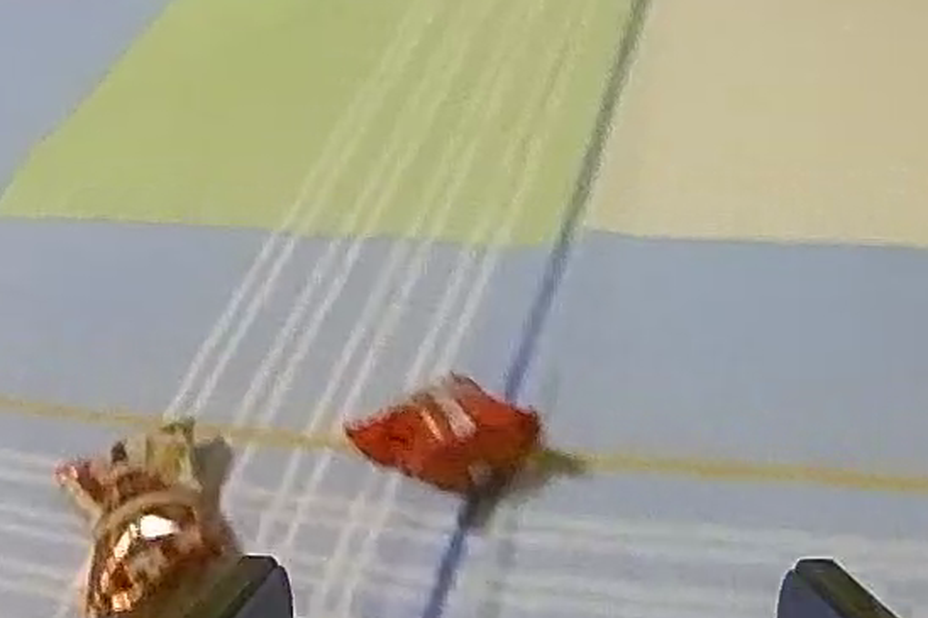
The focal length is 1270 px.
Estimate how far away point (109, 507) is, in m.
0.25
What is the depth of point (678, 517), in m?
0.24
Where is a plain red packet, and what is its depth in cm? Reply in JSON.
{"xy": [442, 432], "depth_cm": 24.3}
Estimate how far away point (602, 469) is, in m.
0.25
